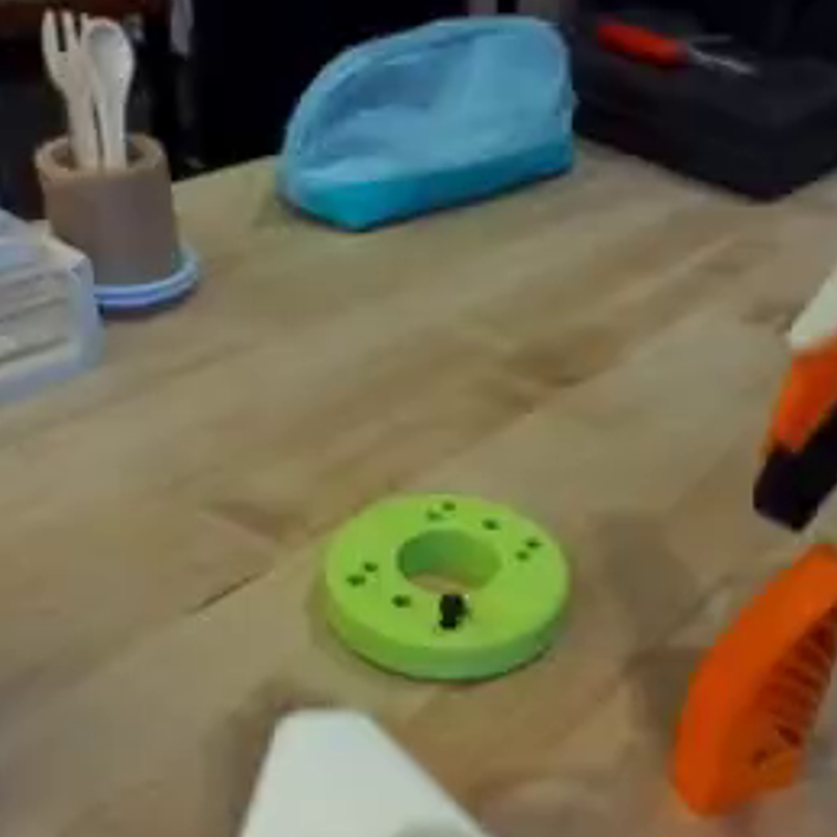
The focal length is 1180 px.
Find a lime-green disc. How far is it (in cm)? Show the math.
Pixel: (431, 541)
Edge pixels: (321, 588), (567, 588)
Size in pixels = 567 − 321 = 246 px
Actual size ≈ 8.6 cm
Depth = focal length × actual size / size in pixels = 1180 × 8.6 / 246 = 41.3 cm
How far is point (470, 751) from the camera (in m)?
0.380
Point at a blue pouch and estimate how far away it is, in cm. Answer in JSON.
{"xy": [431, 121], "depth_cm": 70.8}
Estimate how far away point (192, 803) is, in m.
0.350
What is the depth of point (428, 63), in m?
0.695
